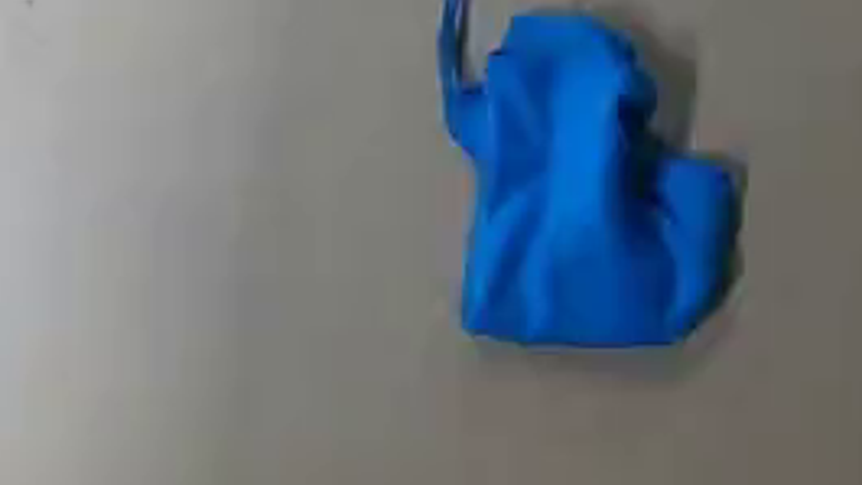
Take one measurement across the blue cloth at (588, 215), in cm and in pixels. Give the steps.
Actual span ≈ 14.4 cm
Edge pixels: (588, 17), (588, 343)
Apparent span = 343 - 17 = 326 px
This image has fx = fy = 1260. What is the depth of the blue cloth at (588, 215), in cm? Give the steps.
Distance = focal length · actual span / apparent span = 1260 · 14.4 / 326 = 55.7 cm
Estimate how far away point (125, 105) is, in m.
0.57
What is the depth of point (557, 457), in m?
0.59
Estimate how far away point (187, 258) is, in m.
0.58
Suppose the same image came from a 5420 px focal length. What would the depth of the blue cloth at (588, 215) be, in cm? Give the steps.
Distance = focal length · actual span / apparent span = 5420 · 14.4 / 326 = 239.4 cm
